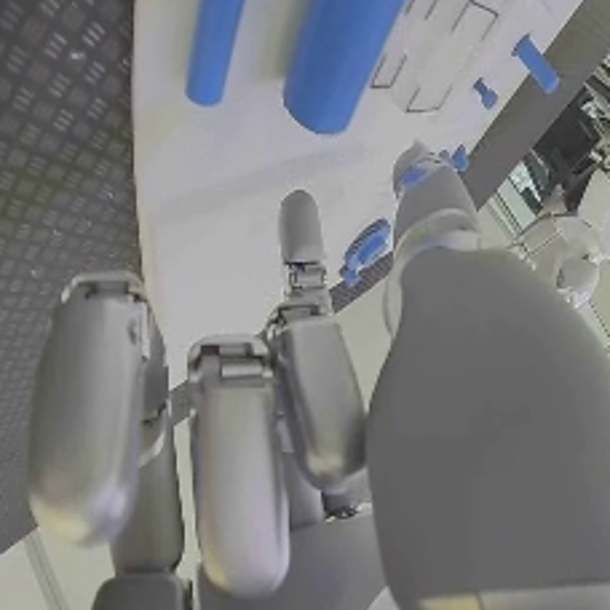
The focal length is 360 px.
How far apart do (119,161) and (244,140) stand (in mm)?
61

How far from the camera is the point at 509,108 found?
360 mm

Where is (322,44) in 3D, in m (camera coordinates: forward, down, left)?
(0.119, -0.076, -0.004)

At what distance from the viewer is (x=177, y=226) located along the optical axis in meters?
0.190

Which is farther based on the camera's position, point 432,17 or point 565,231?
point 565,231

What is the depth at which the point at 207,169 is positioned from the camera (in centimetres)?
17.2

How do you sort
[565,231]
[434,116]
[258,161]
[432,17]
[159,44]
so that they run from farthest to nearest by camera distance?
[565,231] > [434,116] > [258,161] > [432,17] > [159,44]

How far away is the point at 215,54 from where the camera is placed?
107mm

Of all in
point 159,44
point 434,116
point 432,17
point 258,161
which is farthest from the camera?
point 434,116

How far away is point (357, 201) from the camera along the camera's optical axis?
12.27 inches

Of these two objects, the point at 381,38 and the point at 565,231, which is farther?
the point at 565,231

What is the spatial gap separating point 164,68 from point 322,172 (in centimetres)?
13.7

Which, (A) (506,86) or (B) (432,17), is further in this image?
(A) (506,86)

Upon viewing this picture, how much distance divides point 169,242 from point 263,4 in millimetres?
114

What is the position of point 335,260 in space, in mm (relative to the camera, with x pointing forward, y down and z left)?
(383, -37, -32)

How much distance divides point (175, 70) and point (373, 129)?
14.8 cm

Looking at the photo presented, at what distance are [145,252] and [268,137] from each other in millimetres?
82

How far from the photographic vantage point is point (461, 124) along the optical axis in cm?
30.9

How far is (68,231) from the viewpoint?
144 millimetres

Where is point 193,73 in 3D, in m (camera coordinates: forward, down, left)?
(0.112, -0.062, 0.040)

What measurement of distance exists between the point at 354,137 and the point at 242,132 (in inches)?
3.48

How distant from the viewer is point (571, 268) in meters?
0.346

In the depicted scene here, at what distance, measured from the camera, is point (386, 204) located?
13.97 inches
